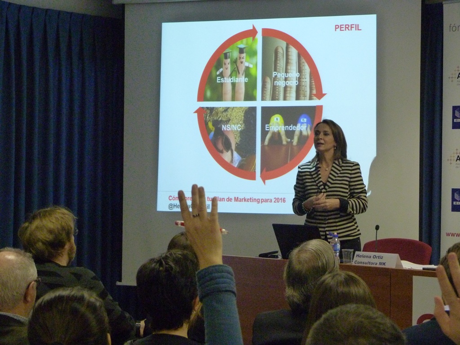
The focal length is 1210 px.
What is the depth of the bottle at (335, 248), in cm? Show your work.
Edges: (332, 234), (339, 263)
Actual span ≈ 17.9 cm
Span in pixels = √((339 - 332)² + (263 - 234)²) = 30 px
Depth = focal length · actual span / span in pixels = 1210 · 17.9 / 30 = 722.0 cm
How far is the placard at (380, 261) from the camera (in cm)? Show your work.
Edges: (353, 257), (401, 261)
Actual span ≈ 27.9 cm
Span in pixels = √((401 - 353)² + (261 - 257)²) = 48 px
Depth = focal length · actual span / span in pixels = 1210 · 27.9 / 48 = 703.3 cm
